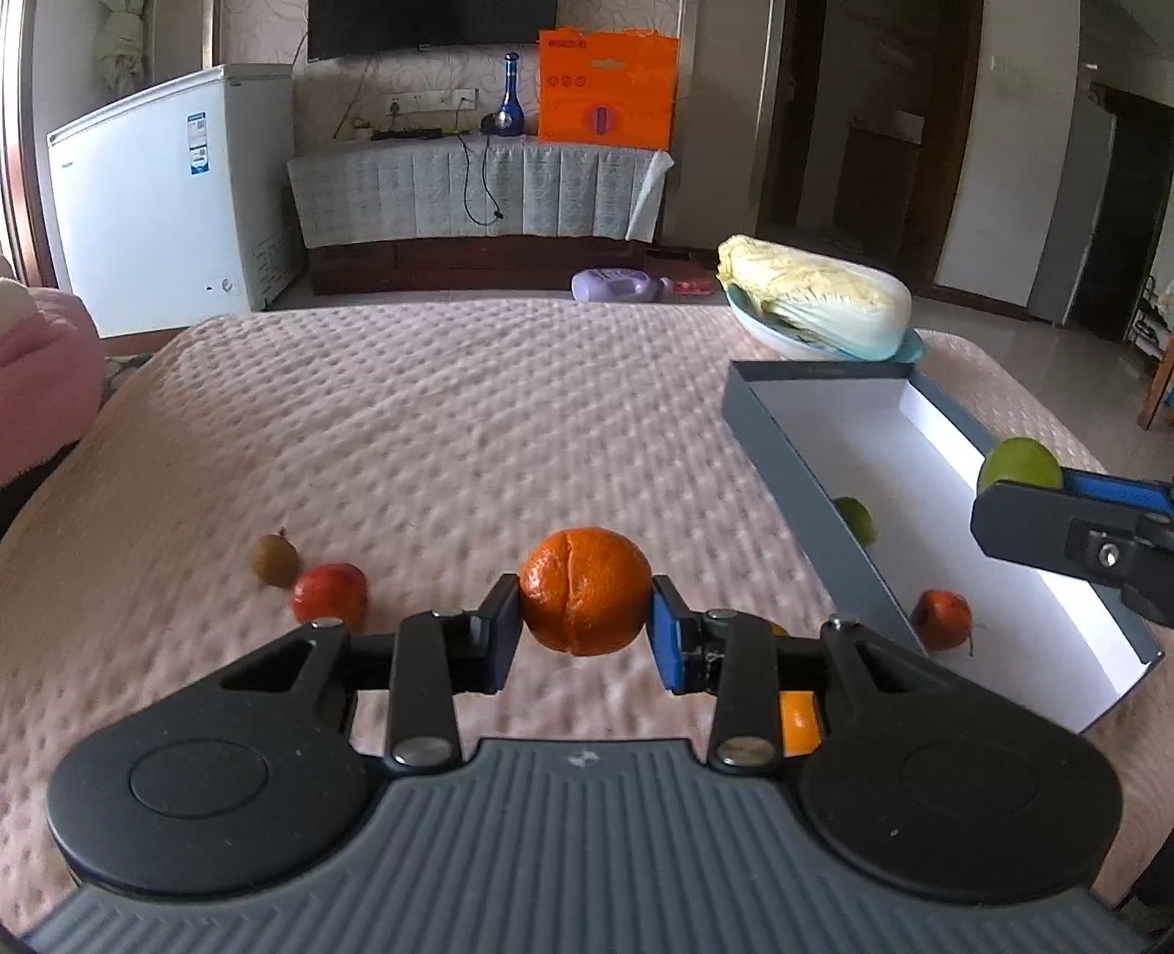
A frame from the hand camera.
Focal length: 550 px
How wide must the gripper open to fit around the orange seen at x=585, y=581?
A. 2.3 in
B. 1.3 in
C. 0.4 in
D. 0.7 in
B
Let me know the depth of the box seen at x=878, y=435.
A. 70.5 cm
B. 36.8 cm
B
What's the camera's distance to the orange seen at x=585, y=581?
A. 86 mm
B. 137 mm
B
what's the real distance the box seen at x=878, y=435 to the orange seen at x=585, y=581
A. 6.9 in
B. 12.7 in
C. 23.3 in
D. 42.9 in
B
